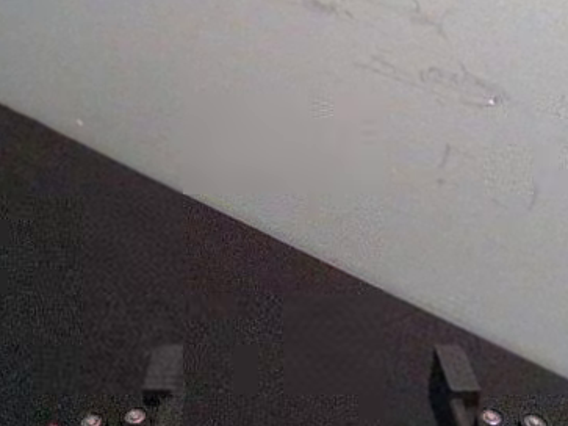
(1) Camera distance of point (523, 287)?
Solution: ~42cm
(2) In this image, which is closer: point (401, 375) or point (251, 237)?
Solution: point (401, 375)
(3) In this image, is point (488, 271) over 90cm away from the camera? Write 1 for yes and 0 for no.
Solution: 0
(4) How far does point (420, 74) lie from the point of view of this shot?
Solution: ~38cm
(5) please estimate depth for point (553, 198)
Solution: ~39cm
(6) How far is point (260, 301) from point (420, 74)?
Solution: ~17cm
